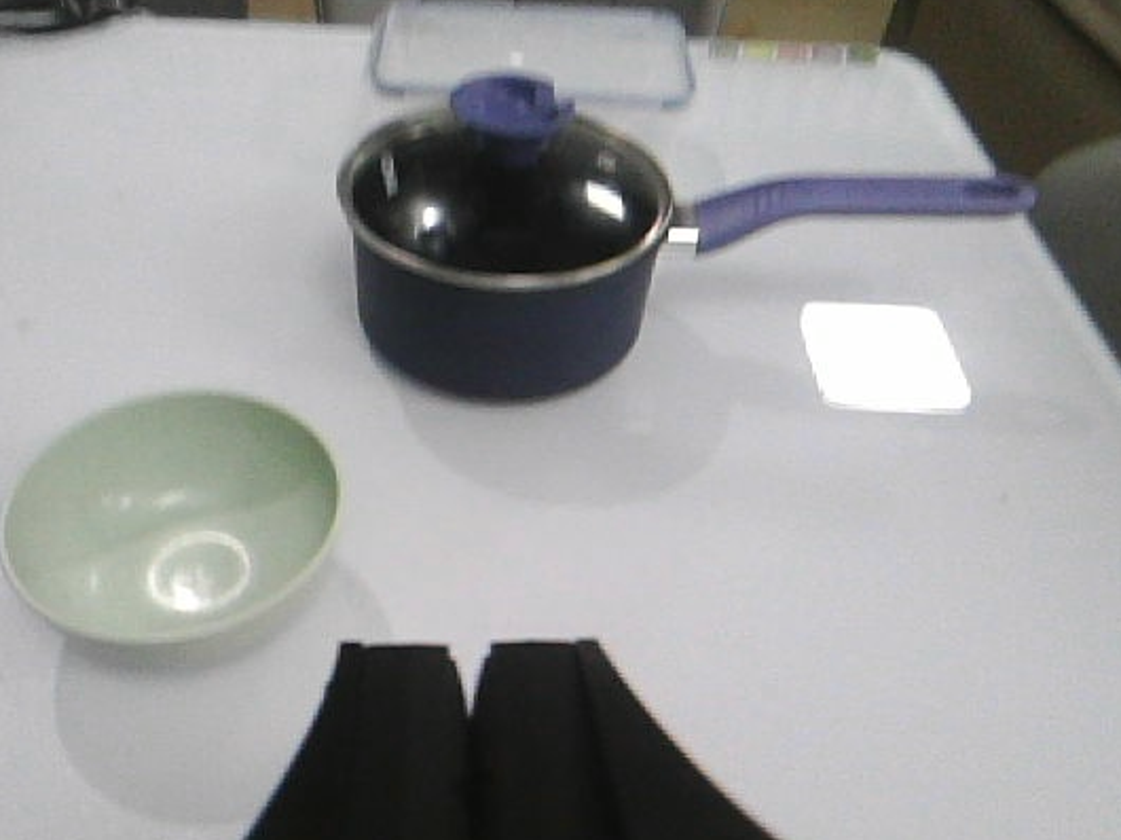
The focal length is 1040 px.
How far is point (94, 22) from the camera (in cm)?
83.5
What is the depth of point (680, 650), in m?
0.45
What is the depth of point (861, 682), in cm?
43.7
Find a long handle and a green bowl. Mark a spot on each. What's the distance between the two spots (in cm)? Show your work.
Long handle: pixel (732, 214), depth ≈ 53.4 cm
Green bowl: pixel (176, 515), depth ≈ 48.9 cm
Gap across the image ≈ 31.1 cm
Depth gap = 53.4 − 48.9 = 4.5 cm
Total distance = √(gap across the image² + depth gap²) = √(31.1² + 4.5²) = 31.4 cm
